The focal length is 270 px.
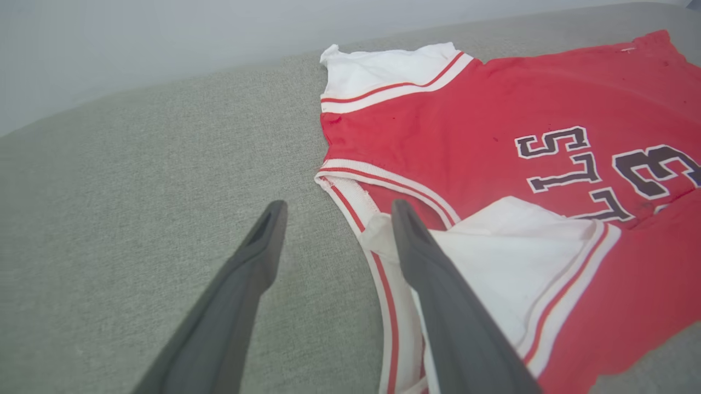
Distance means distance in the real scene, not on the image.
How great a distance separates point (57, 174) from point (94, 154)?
35 mm

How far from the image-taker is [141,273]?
6.94 inches

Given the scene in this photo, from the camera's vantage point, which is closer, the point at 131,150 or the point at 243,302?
the point at 243,302

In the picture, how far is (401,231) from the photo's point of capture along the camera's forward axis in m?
0.090

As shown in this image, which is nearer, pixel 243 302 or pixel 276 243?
pixel 243 302

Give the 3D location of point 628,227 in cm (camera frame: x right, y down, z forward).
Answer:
(20.0, 2.9, 18.3)

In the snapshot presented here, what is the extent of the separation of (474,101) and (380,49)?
0.457 feet

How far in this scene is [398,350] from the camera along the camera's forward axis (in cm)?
15.1

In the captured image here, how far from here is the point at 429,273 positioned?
0.241 feet

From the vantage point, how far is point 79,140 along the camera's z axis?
0.254m

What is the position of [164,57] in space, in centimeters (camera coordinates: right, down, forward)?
(-30.9, -21.6, 43.5)

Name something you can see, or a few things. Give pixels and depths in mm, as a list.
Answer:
- collar [389, 179]: 203 mm

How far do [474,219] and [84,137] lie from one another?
1.191 feet

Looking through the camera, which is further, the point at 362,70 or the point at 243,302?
the point at 362,70

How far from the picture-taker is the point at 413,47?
318mm

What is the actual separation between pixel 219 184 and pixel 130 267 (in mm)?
82

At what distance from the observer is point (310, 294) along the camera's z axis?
16.7cm

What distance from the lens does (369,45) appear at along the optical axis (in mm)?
337
